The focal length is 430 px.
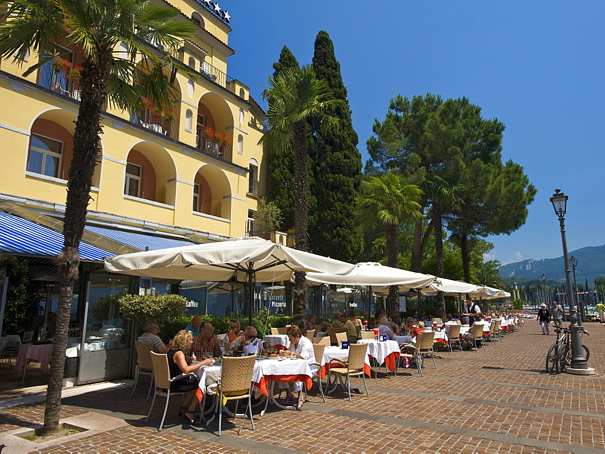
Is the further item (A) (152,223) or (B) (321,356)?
(A) (152,223)

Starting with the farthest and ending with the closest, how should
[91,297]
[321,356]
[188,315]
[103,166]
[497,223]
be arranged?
[497,223], [103,166], [188,315], [91,297], [321,356]

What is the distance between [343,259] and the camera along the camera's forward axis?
28895 millimetres

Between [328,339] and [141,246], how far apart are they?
688 cm

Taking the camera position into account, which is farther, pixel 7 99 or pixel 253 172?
pixel 253 172

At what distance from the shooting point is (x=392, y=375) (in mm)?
9961

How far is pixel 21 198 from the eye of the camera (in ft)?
42.3

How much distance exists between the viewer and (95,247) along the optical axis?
1083 cm

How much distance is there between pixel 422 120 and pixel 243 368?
2330 centimetres

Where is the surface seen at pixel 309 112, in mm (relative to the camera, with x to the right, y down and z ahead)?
(234, -3608, 13538)

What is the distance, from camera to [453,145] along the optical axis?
25531 millimetres

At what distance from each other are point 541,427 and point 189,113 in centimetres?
1776

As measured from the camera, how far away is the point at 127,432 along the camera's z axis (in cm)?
557

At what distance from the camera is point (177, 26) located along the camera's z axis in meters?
7.10

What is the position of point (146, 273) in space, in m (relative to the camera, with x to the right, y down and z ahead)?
(-3.41, 1.00, 9.47)

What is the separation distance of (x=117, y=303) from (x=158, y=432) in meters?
5.03

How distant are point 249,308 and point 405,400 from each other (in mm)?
3840

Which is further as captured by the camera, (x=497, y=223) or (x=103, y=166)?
(x=497, y=223)

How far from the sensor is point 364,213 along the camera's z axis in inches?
780

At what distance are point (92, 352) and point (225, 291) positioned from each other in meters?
8.22

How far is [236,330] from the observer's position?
8476 millimetres

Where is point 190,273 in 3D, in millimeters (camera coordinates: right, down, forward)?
(-2725, 1120, 10539)

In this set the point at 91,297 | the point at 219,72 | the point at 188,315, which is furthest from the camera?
the point at 219,72
